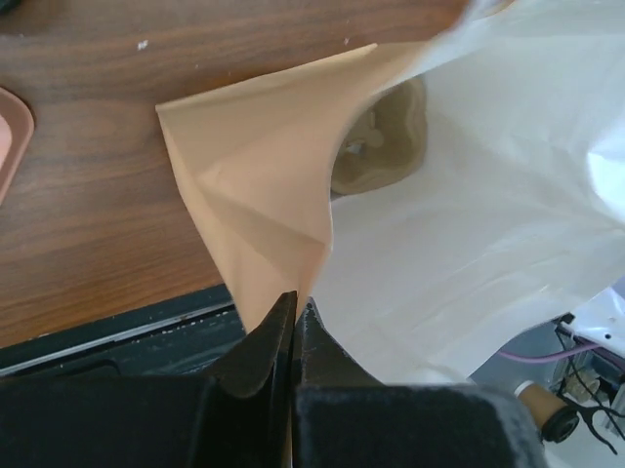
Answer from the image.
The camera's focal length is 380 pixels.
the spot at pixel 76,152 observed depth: 0.294 meters
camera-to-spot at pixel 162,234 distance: 0.351 meters
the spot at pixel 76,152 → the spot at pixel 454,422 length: 0.340 meters
